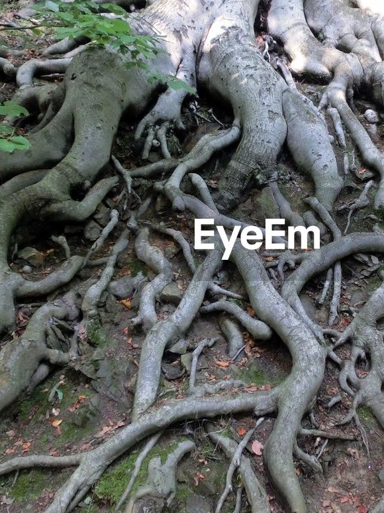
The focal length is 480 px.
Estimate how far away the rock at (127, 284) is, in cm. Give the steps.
Edges: (109, 293), (146, 278)
Physical size ~ 34.8 cm
Size in the image = sqrt((146 - 109)**2 + (293 - 278)**2) = 40 px
Distance from the camera = focal length * physical size / size in the image = 480 * 34.8 / 40 = 417.6 cm
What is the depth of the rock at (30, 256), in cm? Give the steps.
Edges: (18, 251), (43, 261)
Physical size ~ 25.0 cm
Size in the image = sqrt((43 - 18)**2 + (261 - 251)**2) = 27 px
Distance from the camera = focal length * physical size / size in the image = 480 * 25.0 / 27 = 444.4 cm
